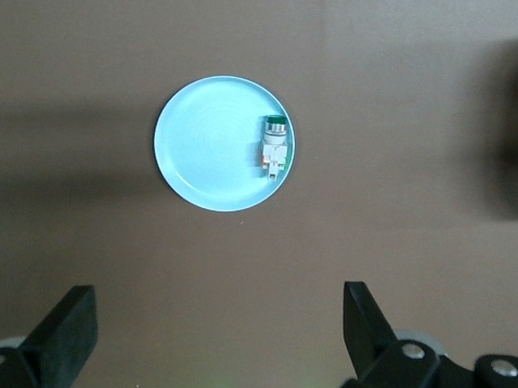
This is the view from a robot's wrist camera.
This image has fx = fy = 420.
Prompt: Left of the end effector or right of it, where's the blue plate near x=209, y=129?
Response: Left

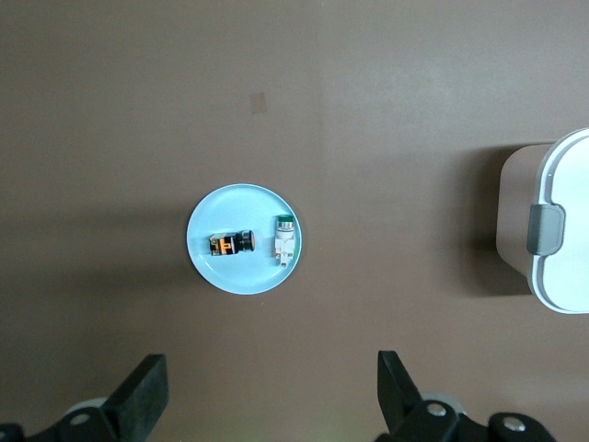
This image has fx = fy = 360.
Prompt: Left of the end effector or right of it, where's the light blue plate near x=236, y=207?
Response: Left

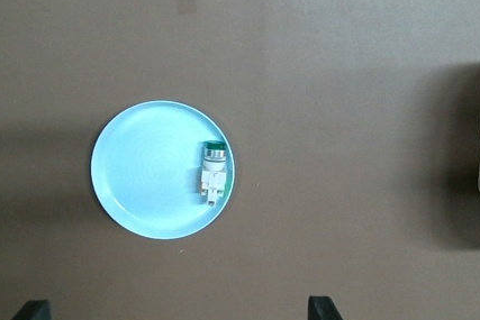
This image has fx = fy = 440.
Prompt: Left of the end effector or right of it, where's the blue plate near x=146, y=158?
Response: Left

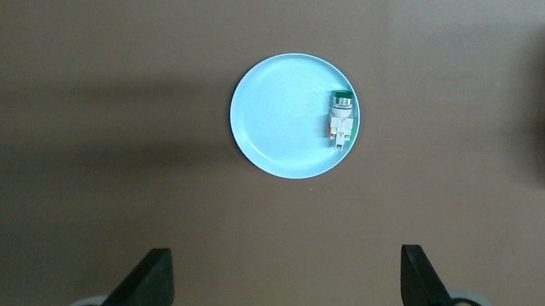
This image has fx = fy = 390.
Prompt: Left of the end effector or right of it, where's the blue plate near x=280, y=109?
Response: Left

